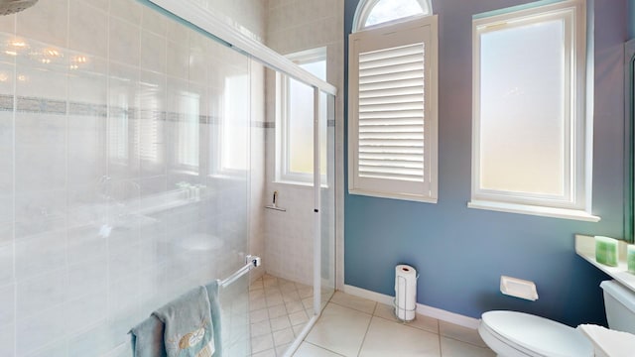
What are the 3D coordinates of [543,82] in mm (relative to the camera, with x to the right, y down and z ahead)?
(1501, -637, 1750)

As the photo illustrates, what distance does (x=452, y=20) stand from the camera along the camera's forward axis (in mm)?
1868

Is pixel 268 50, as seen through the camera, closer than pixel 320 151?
Yes

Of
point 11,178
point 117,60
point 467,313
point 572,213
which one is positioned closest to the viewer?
point 11,178

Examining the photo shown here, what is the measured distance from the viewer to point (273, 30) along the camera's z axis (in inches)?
103

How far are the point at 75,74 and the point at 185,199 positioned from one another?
778mm

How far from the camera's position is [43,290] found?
3.69 feet

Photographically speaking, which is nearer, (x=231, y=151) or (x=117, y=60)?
(x=117, y=60)

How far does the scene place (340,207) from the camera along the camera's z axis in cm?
235

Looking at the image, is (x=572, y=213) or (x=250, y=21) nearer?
(x=572, y=213)

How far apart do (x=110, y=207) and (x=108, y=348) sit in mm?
665

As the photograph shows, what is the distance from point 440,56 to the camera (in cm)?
190

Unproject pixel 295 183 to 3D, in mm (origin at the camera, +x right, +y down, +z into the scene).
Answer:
(-198, 48, 2334)

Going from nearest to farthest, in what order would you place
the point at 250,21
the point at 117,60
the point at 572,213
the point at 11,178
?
the point at 11,178, the point at 117,60, the point at 572,213, the point at 250,21

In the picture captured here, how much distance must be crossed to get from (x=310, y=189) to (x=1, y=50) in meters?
1.79

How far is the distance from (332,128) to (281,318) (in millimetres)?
1577

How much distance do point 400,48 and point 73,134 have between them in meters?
2.08

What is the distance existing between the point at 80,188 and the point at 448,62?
2.31 metres

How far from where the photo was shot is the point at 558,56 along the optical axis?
171 cm

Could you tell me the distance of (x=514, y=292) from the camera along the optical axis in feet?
5.54

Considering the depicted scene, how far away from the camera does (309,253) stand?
7.32 ft

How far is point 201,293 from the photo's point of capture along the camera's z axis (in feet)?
3.81

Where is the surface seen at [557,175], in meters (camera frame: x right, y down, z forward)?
(1.59, -0.02, 1.74)
